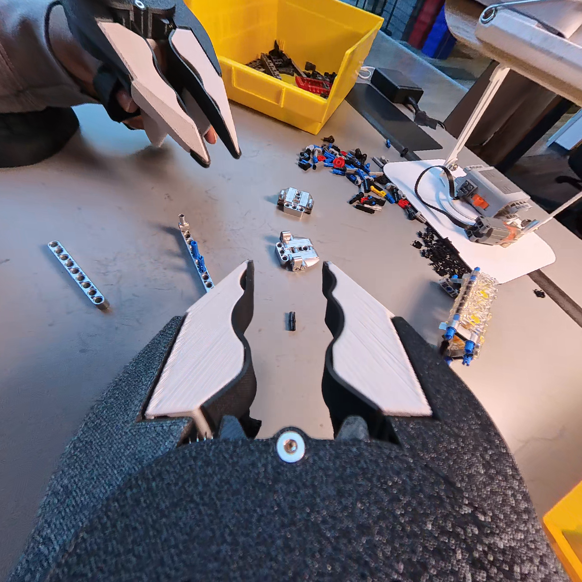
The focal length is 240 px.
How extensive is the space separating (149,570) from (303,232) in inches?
9.83

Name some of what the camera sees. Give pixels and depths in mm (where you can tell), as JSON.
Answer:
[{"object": "clear-yellow assembly", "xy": [469, 315]}, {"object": "small black pin", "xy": [292, 322], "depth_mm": 198}, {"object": "motor", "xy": [492, 232], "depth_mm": 289}, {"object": "yellow bin", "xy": [297, 61], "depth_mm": 522}]

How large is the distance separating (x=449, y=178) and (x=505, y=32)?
124 millimetres

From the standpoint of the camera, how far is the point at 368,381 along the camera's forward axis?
0.070 metres

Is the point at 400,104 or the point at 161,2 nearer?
the point at 161,2

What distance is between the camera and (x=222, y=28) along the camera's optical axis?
36.6 cm

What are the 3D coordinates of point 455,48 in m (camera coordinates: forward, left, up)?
(4.067, -2.734, 4.047)

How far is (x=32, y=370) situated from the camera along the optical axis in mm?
150

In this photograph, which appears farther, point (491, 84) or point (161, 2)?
point (491, 84)

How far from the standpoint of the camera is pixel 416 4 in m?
3.647

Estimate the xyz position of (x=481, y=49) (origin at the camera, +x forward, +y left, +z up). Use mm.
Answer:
(244, -191, 242)

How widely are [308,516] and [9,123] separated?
0.381 metres

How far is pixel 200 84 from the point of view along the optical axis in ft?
0.621

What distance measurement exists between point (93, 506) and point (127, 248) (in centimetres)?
20.7

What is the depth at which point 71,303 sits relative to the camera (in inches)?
6.93

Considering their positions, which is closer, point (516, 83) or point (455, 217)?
point (455, 217)

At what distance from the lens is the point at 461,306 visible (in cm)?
20.5

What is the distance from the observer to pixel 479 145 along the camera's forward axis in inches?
85.00
